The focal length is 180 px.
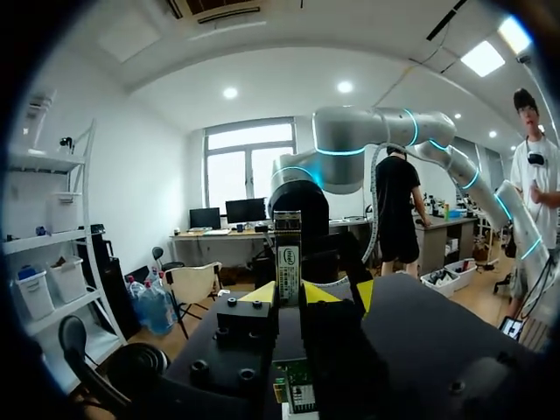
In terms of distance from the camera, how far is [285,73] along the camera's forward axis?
1708 millimetres

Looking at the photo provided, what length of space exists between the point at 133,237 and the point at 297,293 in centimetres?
240.5

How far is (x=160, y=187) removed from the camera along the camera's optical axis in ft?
7.25

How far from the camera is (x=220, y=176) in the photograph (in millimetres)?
3097

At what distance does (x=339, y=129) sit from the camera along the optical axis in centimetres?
28.5

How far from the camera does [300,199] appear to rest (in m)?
0.21

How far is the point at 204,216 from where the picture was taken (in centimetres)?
287.3

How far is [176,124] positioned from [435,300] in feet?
11.88

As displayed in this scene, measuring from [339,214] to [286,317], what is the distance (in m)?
2.69

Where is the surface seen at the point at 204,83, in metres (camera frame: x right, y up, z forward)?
(-1.012, 1.567, 1.628)

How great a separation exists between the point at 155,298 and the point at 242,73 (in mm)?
2459

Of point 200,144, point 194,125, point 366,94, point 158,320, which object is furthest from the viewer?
point 200,144

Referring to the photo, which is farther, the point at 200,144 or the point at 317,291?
the point at 200,144

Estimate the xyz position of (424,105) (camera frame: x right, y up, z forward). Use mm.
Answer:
(2255, 1799, 2016)

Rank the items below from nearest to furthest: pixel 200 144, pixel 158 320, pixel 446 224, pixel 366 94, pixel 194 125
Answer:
pixel 158 320, pixel 446 224, pixel 366 94, pixel 194 125, pixel 200 144

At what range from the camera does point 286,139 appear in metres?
3.02

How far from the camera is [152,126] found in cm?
187.9

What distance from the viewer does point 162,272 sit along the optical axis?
1.44m

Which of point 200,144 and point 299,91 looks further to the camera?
point 200,144

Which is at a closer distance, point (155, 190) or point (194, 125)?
point (155, 190)

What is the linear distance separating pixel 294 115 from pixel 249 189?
1.51 meters

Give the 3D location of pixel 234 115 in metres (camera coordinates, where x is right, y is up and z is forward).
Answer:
(-0.897, 1.627, 2.622)

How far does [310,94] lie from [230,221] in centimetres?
224.4
